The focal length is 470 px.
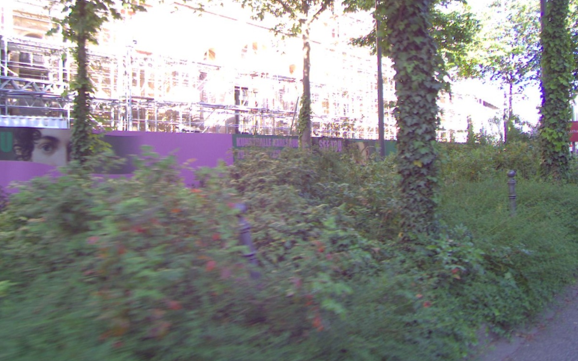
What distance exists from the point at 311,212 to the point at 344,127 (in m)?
4.04

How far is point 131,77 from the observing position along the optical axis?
21.2 metres

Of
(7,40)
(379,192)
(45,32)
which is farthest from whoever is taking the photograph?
(7,40)

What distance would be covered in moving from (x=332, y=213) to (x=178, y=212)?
268 cm

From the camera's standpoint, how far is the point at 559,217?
6.73m

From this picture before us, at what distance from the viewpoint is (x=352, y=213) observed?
21.7 feet

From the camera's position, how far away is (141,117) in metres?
23.3

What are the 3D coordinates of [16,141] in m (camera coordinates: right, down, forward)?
(-5.00, -0.67, 8.06)

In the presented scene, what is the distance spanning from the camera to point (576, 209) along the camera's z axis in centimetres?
695

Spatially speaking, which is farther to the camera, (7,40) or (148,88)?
(148,88)

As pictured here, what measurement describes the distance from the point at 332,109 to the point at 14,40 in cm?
2562

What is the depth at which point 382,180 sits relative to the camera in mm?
6781

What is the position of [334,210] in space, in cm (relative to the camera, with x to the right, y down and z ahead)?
(68, 43, 756)

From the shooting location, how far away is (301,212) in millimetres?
6534

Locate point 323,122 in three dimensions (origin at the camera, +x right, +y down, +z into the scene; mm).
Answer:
(2644, -4368, 37444)

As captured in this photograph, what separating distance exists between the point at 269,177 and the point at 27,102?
1812 cm

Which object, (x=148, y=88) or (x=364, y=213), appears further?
(x=148, y=88)

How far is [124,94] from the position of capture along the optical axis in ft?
62.8

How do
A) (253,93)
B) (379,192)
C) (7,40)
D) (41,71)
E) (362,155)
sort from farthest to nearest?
(253,93), (41,71), (7,40), (362,155), (379,192)

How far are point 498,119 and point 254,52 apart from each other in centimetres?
1655

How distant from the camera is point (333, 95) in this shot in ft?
119

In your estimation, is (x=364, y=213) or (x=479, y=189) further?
(x=479, y=189)

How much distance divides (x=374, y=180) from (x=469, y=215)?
59.2 inches
